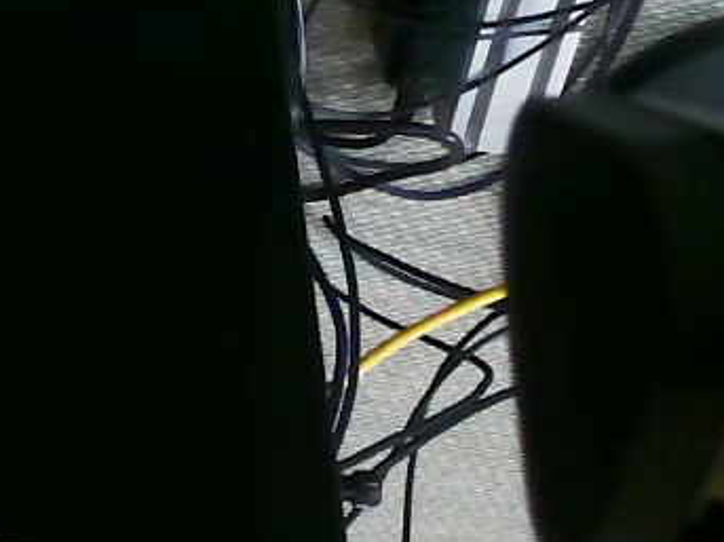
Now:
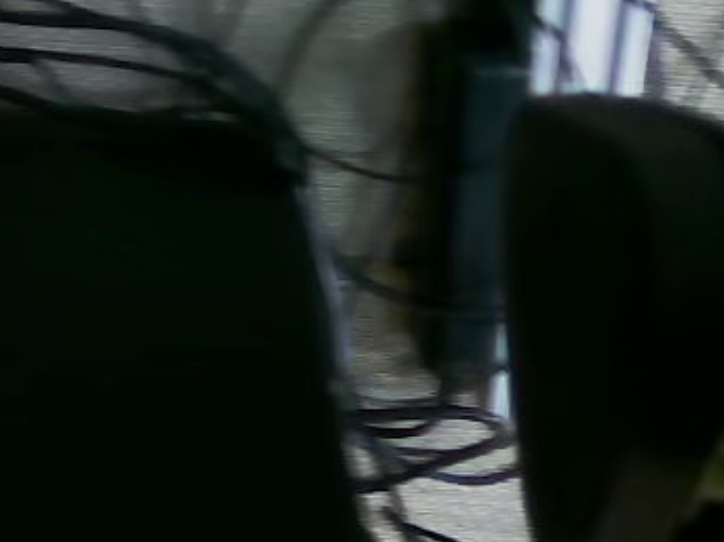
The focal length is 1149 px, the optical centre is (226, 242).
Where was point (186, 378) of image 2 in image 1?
[123, 95]
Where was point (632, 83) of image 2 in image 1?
out of view
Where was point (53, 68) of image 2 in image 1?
out of view
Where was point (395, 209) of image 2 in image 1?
out of view
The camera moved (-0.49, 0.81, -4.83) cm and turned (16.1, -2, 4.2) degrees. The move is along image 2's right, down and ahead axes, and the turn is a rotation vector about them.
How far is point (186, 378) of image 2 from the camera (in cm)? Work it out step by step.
Match in image 1: (123, 95)
Lens distortion: small
With the camera's turn undone = (123, 95) rotated by (-16.1, 2, -4.2) degrees = (165, 426)
Shift in y = 426 − 378 = 48 px
Pixels from centre = 426 − 242 = 184 px
Depth = (focal length × move down − pixels from centre × move ahead) ÷ shift = (1149 × 0.81 − 184 × (-4.83)) ÷ 48 = (930.69 − (-888.72)) ÷ 48 = 1819.41 ÷ 48 = 37.9 cm
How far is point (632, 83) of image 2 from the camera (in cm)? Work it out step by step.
Match in image 1: out of view, so can't triangulate
Estimated depth ≈ 64.4 cm
